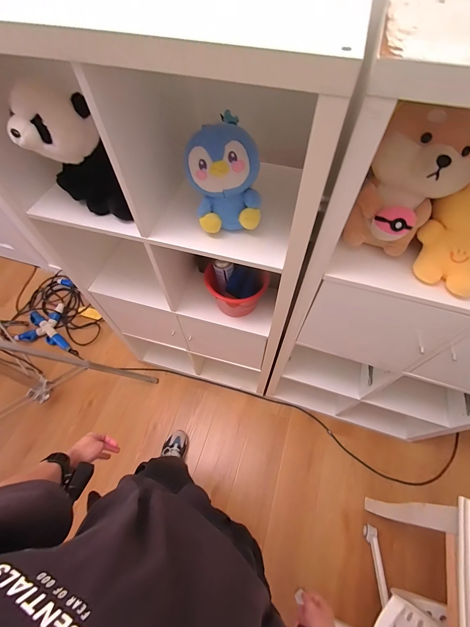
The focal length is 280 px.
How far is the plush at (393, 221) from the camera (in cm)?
55.7
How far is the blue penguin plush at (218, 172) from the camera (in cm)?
60.7
